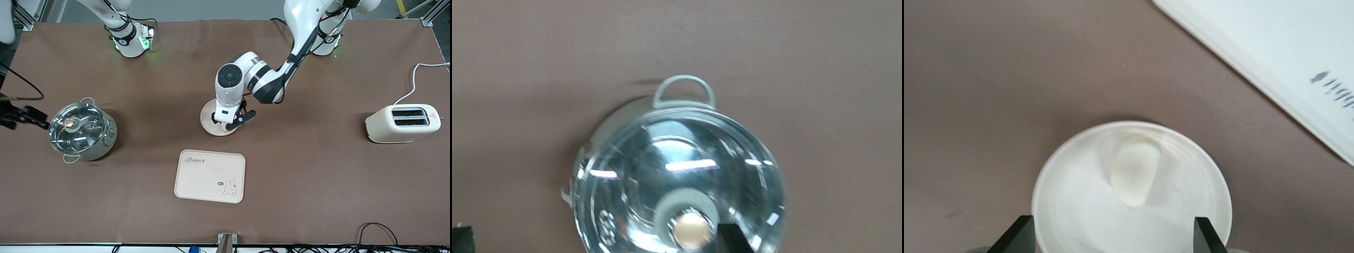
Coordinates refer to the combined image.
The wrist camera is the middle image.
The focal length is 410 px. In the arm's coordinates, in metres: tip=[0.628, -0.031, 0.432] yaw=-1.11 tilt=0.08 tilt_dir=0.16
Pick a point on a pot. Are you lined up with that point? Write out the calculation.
Pot: pixel (679, 215)
Going straight down, the gripper lands at: (605, 112)
Error right in the image: about 0.078 m
Error up in the image: about -0.091 m
Image right, in the arm's axes = (cos(yaw), sin(yaw)) = (cos(-1.11), sin(-1.11)) = (0.445, -0.896)
Image up, in the arm's axes = (-sin(yaw), cos(yaw)) = (0.896, 0.445)
Move = error right * image right + error up * image up = 0.078 * (0.445, -0.896) + (-0.091) * (0.896, 0.445) = (-0.047, -0.110) m
Target = tip + move = (0.628, -0.031) + (-0.047, -0.110) = (0.581, -0.141) m
Length of the move = sqrt((-0.047)^2 + (-0.110)^2) = 0.120 m
Lined up (within 0.02 m)? 0.120 >= 0.02, so no
